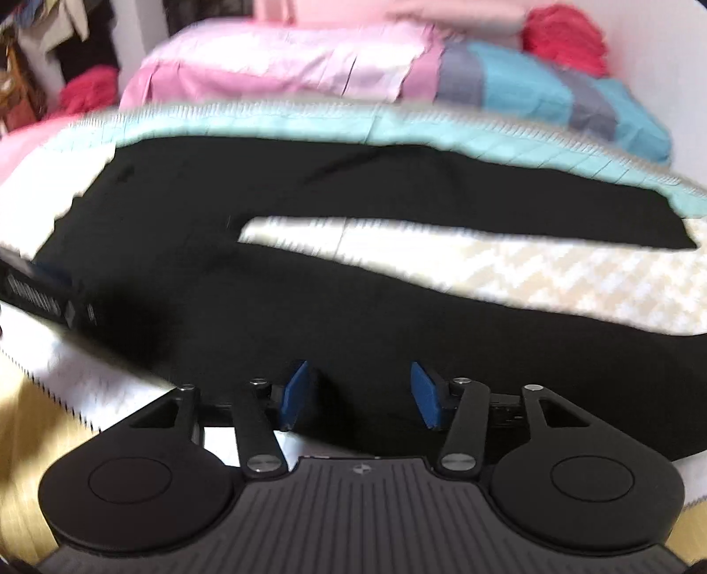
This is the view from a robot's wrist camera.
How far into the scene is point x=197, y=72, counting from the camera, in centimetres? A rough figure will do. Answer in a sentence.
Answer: The range from the camera to point x=197, y=72 is 78 cm.
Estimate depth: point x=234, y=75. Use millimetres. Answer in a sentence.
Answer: The estimated depth of point x=234, y=75 from the camera is 773 mm.
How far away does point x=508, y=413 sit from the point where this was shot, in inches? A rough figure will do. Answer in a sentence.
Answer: The depth of point x=508, y=413 is 3 in.
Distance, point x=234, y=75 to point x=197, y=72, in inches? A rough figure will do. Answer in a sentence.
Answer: The estimated distance from point x=197, y=72 to point x=234, y=75 is 6 in.
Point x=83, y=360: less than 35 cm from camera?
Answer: Yes.
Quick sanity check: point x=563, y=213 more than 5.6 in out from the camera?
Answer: Yes.
